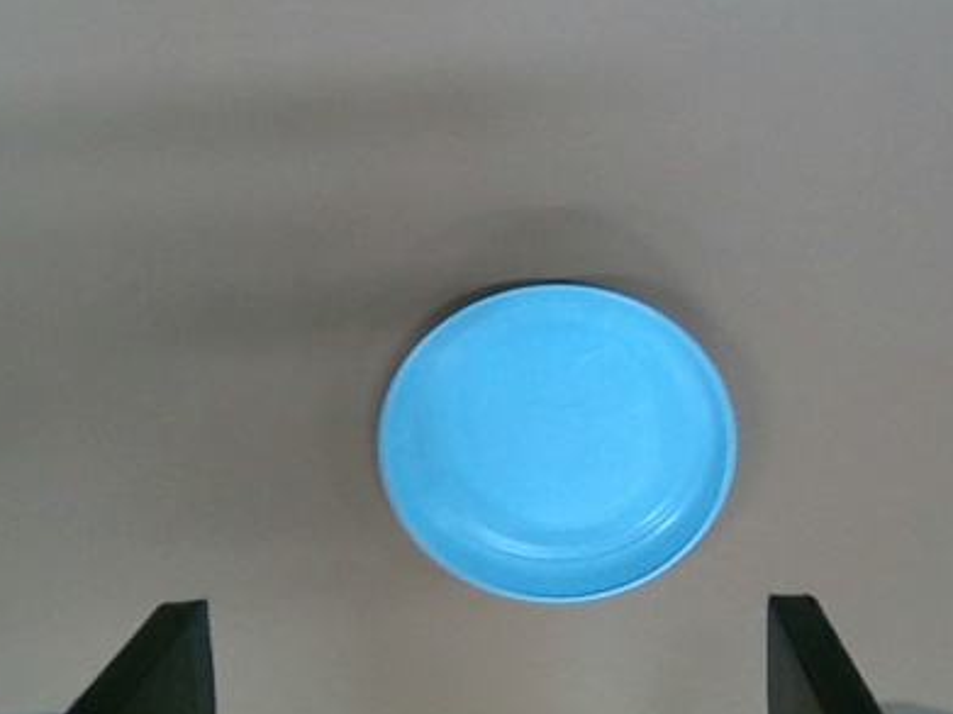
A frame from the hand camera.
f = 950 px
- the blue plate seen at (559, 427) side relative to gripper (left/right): Right.
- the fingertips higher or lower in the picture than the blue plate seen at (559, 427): Lower.
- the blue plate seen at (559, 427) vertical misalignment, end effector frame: Down by 3 inches.
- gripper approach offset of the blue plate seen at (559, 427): 15 inches.
